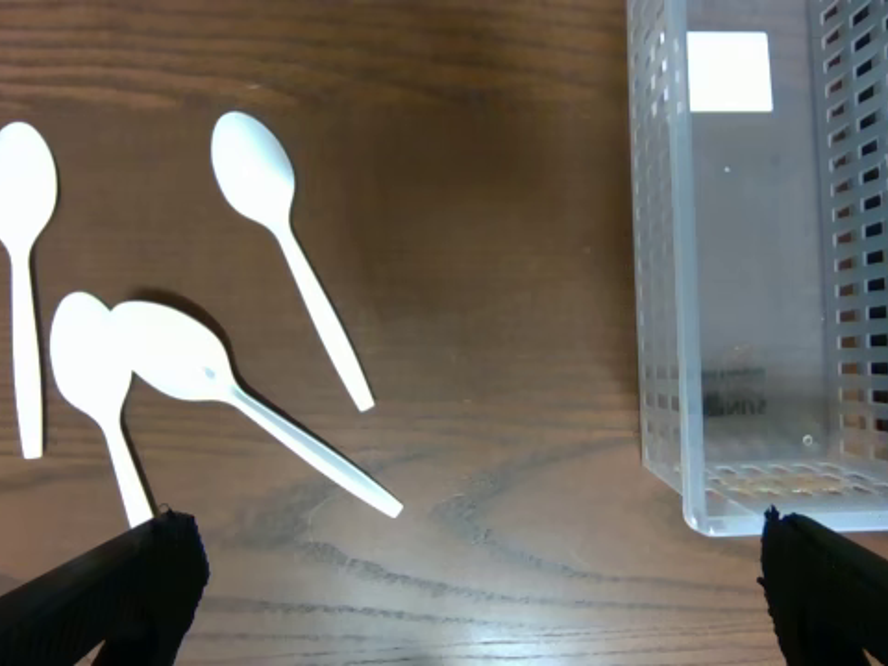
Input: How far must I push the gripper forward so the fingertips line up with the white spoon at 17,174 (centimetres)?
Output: 23.2 centimeters
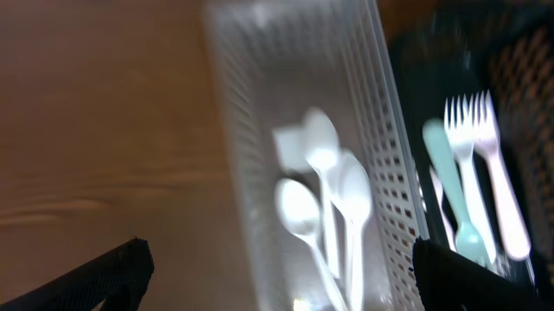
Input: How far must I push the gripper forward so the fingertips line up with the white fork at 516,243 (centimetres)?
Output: 13.0 centimeters
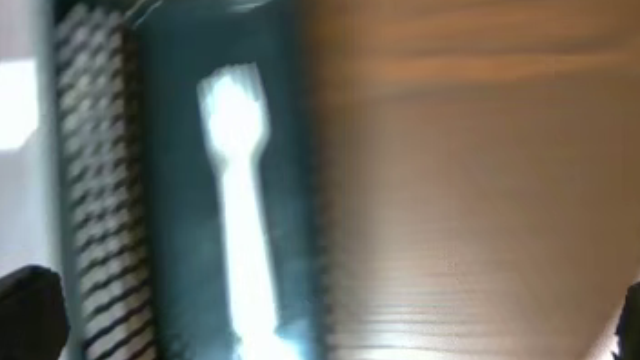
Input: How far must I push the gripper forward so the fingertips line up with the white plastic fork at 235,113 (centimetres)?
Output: 25.2 centimeters
